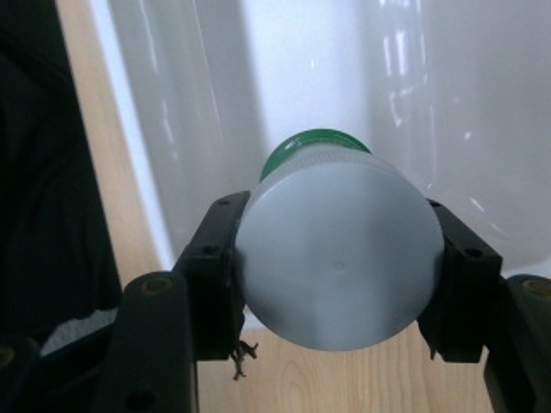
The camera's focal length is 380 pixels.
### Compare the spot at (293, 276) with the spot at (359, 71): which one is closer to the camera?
spot at (293, 276)

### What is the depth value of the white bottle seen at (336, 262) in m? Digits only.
0.080

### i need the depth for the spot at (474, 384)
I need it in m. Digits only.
0.319

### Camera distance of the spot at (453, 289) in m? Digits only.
0.076

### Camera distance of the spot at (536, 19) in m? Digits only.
0.252

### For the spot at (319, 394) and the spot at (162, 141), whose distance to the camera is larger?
spot at (319, 394)

